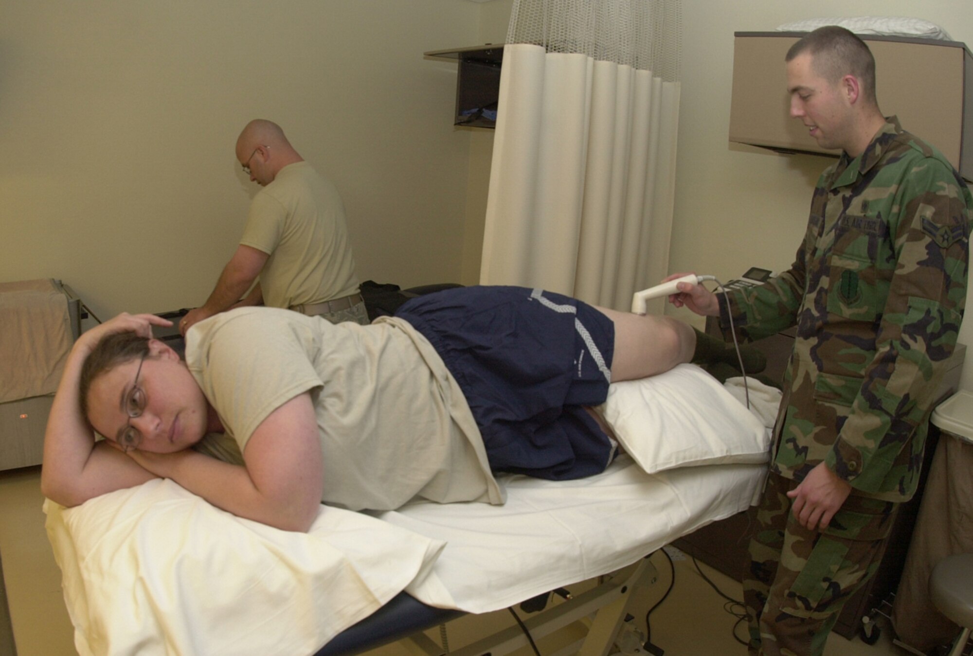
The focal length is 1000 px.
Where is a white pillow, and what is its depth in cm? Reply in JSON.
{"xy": [684, 420], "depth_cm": 245.5}
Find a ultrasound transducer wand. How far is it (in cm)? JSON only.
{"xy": [663, 291], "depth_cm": 260.2}
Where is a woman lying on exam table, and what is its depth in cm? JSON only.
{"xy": [352, 404], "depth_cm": 214.6}
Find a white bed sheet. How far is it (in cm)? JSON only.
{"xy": [366, 557], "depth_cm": 194.4}
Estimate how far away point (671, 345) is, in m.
2.66
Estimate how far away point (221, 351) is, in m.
2.05
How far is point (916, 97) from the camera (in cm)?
273.6
